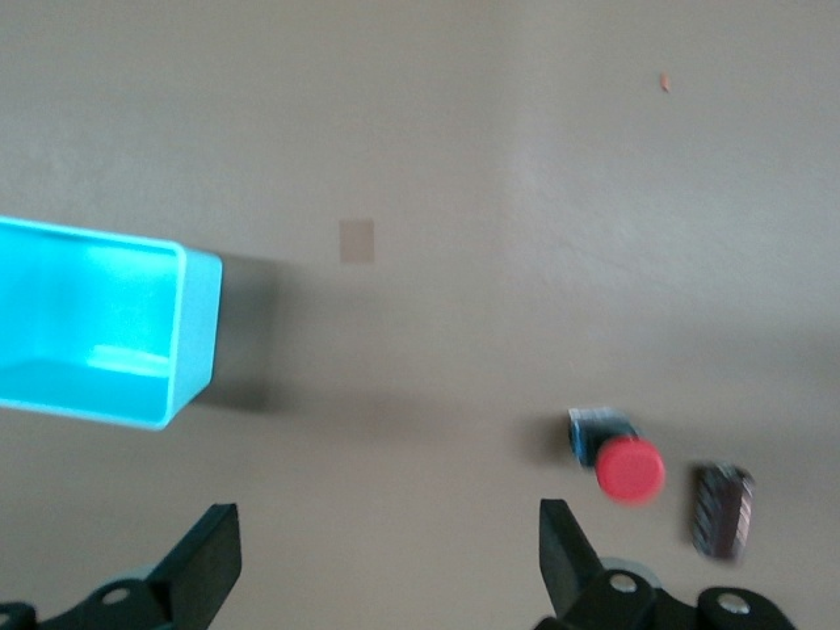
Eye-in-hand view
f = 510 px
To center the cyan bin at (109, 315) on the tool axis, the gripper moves 21.8 cm left and 4.8 cm up.
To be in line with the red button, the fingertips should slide 13.0 cm right.
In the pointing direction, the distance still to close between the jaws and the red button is 13.2 cm.
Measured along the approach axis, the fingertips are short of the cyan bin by 20.6 cm.
